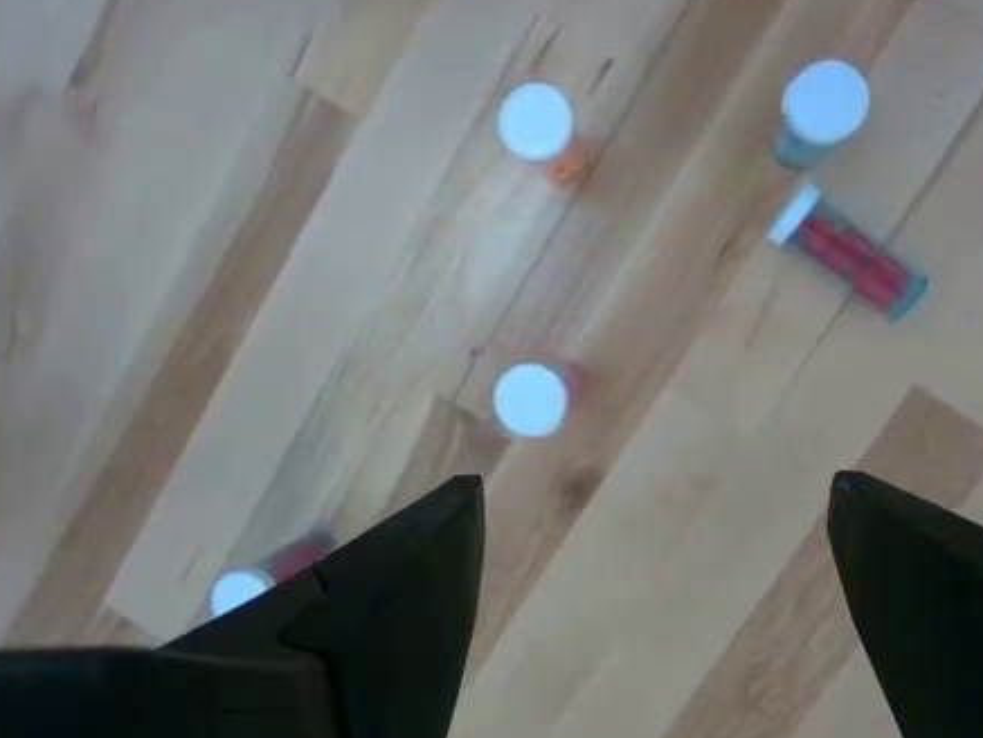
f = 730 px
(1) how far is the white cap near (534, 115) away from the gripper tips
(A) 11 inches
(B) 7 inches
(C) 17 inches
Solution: B
